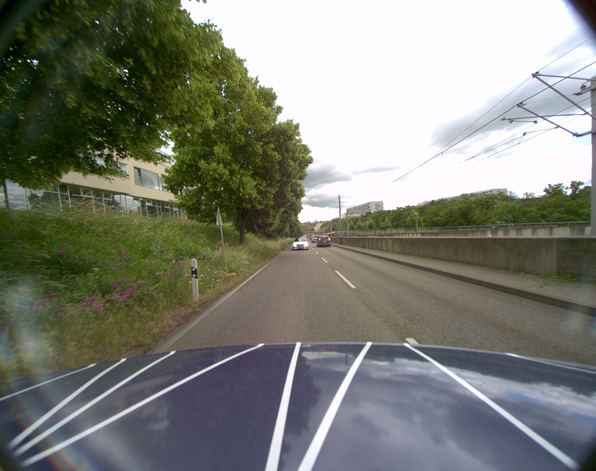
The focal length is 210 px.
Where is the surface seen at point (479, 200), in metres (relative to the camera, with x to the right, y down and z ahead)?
(47.64, -9.93, 55.24)

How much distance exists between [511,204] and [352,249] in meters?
46.8

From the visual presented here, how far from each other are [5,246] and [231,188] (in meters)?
8.28

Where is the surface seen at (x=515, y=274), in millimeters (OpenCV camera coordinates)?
(6538, 1096, 6336)

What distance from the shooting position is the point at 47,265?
4497 millimetres

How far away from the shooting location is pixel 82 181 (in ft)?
15.8

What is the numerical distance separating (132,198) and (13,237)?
854 inches

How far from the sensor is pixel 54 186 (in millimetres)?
5755

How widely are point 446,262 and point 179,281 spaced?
10.4m

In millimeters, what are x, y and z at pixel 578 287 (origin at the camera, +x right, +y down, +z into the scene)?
(6566, 1173, 4921)

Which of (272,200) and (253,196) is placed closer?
(253,196)

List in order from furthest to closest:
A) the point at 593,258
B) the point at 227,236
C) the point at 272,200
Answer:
the point at 227,236
the point at 272,200
the point at 593,258

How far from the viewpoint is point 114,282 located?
4920mm

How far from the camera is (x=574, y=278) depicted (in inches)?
196

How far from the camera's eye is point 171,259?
7.93 meters

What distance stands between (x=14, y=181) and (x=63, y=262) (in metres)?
2.31

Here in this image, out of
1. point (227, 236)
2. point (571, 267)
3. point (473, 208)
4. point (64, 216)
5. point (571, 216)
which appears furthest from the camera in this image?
point (473, 208)

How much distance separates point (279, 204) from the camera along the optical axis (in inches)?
589

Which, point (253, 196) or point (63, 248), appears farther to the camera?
point (253, 196)

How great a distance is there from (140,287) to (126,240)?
3924mm

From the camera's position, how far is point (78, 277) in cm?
460

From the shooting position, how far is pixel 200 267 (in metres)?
8.80

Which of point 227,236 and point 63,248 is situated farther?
point 227,236
